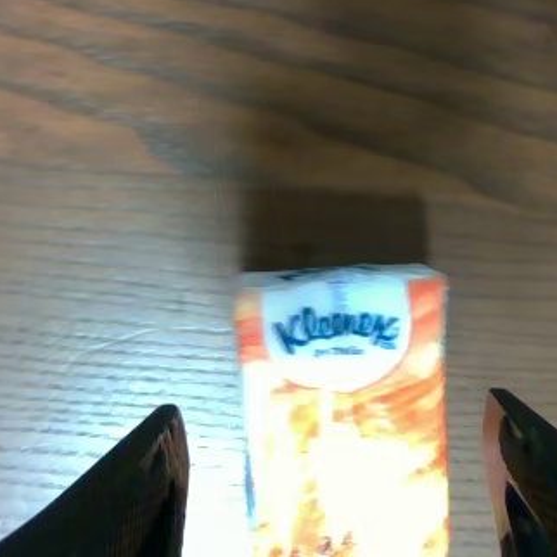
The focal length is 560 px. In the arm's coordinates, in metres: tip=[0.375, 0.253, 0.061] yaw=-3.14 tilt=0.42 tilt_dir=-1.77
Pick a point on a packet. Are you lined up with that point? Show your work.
Packet: at (338, 324)
Going straight down, the gripper lands at: (308, 399)
Gap right in the picture ≈ 0.007 m
Gap up in the picture ≈ 0.016 m
Picture right, in the arm's axes = (cos(yaw), sin(yaw)) = (cos(-3.14), sin(-3.14)) = (-1.000, -0.002)
Picture up, in the arm's axes = (-sin(yaw), cos(yaw)) = (0.002, -1.000)
Move = gap right × picture right + gap up × picture up = 0.007 × (-1.000, -0.002) + 0.016 × (0.002, -1.000) = (-0.007, -0.016) m
New position = tip + move = (0.375, 0.253) + (-0.007, -0.016) = (0.368, 0.237) m
Length of the move = √((-0.007)² + (-0.016)²) = 0.017 m
Lined up (within 0.02 m)? 0.017 < 0.02, so yes
